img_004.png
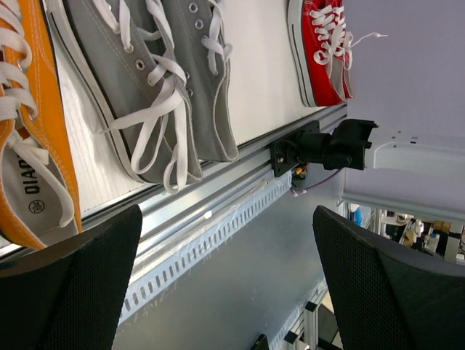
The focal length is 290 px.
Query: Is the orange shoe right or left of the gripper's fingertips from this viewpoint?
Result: left
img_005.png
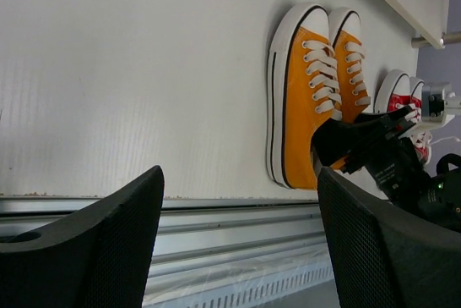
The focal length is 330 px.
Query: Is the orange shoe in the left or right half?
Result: right
